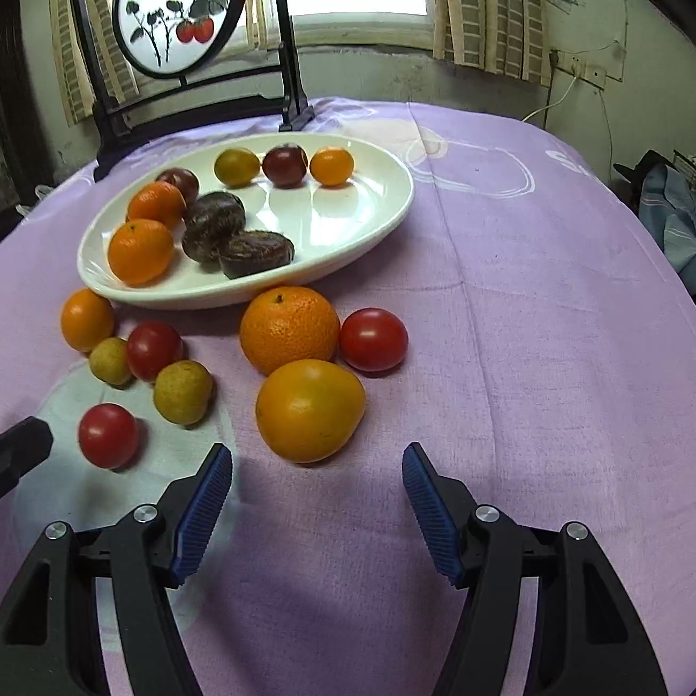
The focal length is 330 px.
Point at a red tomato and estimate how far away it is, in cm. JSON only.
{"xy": [372, 340], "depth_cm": 13.5}
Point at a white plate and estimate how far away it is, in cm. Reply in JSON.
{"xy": [370, 209], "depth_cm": 21.6}
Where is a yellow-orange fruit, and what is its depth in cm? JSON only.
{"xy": [309, 409], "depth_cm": 10.9}
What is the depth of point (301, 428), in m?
0.107
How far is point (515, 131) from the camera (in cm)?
33.9
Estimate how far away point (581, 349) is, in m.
0.141
